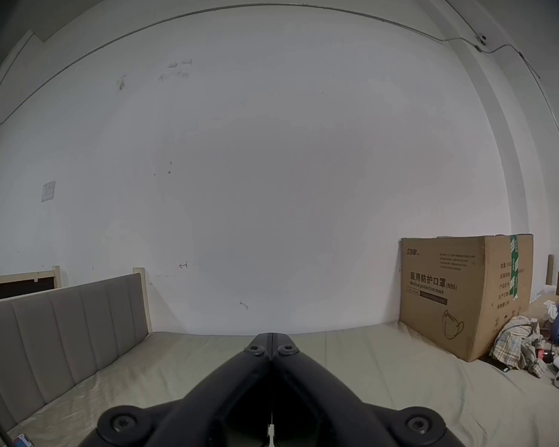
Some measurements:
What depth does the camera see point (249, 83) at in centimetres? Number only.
122.2
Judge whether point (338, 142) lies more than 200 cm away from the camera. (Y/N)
N
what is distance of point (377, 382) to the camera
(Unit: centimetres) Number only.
54.4
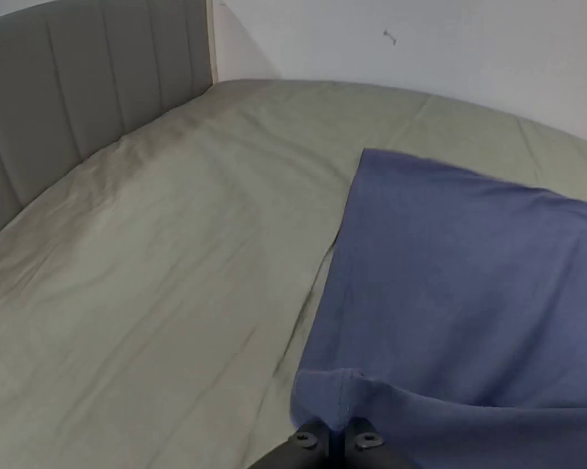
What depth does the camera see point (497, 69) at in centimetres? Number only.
79.1
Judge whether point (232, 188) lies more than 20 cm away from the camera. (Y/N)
Y
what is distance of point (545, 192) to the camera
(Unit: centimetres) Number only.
37.0
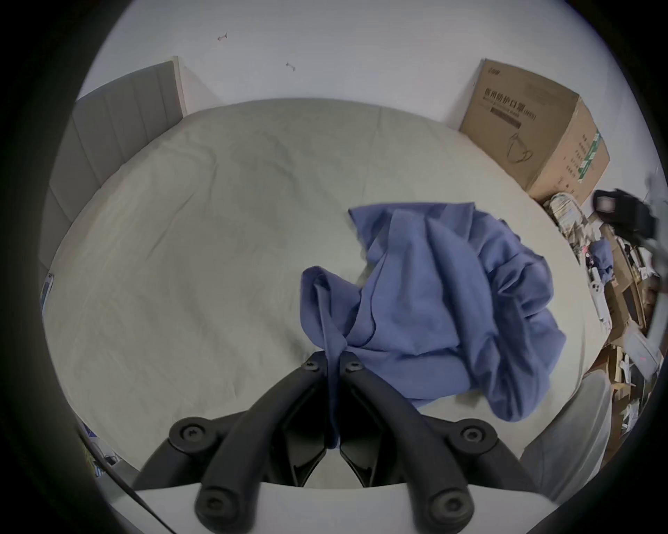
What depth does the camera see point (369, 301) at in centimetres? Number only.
16.9
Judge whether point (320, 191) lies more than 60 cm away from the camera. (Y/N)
N
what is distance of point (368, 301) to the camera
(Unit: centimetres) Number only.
16.9
